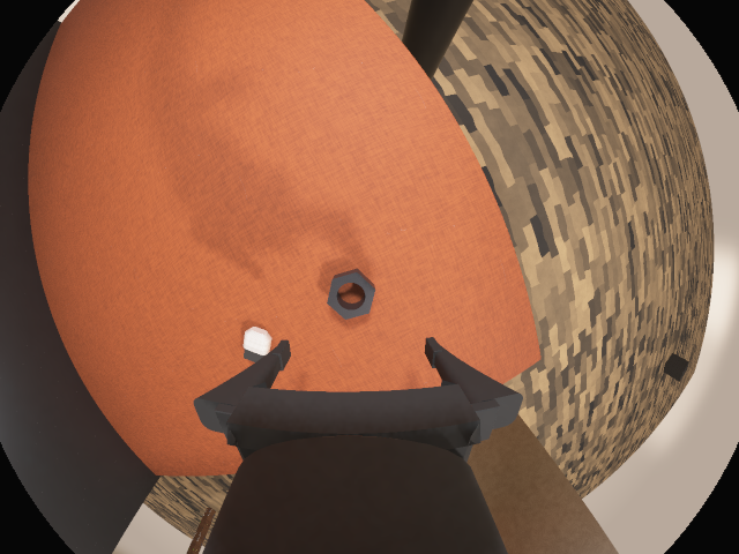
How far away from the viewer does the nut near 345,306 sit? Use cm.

It's roughly 22.6 cm from the lens.

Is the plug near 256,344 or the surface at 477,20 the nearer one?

The nearer one is the plug near 256,344.

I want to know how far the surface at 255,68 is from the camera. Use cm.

It's about 18.7 cm away.

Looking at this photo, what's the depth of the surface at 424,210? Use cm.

22.5 cm, roughly.

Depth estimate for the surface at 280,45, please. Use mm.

Maybe 182 mm.

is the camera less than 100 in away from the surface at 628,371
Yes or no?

Yes

